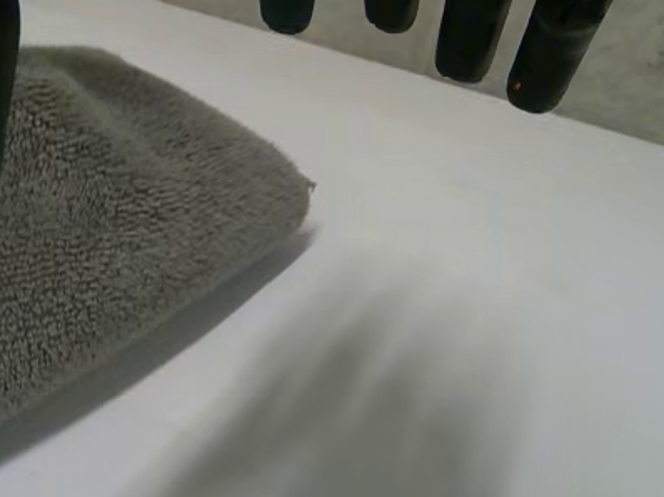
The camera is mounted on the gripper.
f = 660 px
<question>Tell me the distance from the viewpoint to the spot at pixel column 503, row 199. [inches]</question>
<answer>18.7 inches</answer>
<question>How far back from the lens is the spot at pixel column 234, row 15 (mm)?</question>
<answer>804 millimeters</answer>
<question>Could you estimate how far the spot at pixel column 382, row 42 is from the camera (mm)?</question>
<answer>718 millimeters</answer>
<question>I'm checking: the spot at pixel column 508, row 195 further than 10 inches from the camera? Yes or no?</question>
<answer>Yes</answer>
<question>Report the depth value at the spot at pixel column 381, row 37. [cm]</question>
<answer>71.6 centimeters</answer>
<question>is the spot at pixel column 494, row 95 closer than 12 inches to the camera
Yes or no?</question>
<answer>No</answer>
